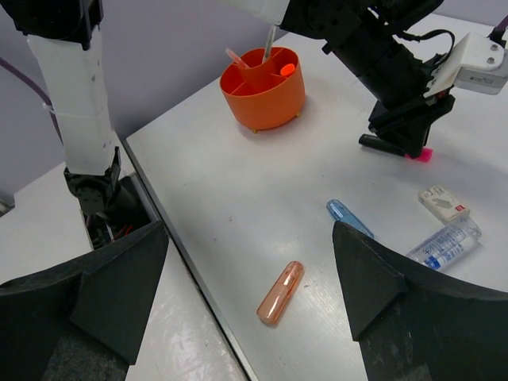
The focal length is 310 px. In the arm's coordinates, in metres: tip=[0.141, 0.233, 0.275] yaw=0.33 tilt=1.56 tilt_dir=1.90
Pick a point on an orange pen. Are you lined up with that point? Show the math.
Orange pen: at (272, 307)
Where the gripper would land if it went straight down: (330, 350)
Error right in the image ≈ -0.062 m
Error up in the image ≈ 0.048 m
Image right, in the arm's axes = (cos(yaw), sin(yaw)) = (cos(0.33), sin(0.33)) = (0.946, 0.324)
Image up, in the arm's axes = (-sin(yaw), cos(yaw)) = (-0.324, 0.946)
Move = error right · image right + error up · image up = -0.062 · (0.946, 0.324) + 0.048 · (-0.324, 0.946) = (-0.074, 0.025) m
Goal = tip + move = (0.141, 0.233) + (-0.074, 0.025) = (0.067, 0.258) m
Distance to move = √((-0.074)² + 0.025²) = 0.078 m
Lined up (within 0.02 m)? 0.078 ≥ 0.02, so no
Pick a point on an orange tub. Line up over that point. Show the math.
Orange tub: at (263, 98)
Where the gripper would land if it went straight down: (330, 350)
Error right in the image ≈ -0.048 m
Error up in the image ≈ 0.363 m
Image right, in the arm's axes = (cos(yaw), sin(yaw)) = (cos(0.33), sin(0.33)) = (0.946, 0.324)
Image up, in the arm's axes = (-sin(yaw), cos(yaw)) = (-0.324, 0.946)
Move = error right · image right + error up · image up = -0.048 · (0.946, 0.324) + 0.363 · (-0.324, 0.946) = (-0.163, 0.328) m
Goal = tip + move = (0.141, 0.233) + (-0.163, 0.328) = (-0.022, 0.561) m
Distance to move = √((-0.163)² + 0.328²) = 0.366 m
Lined up already (within 0.02 m)? 0.366 ≥ 0.02, so no
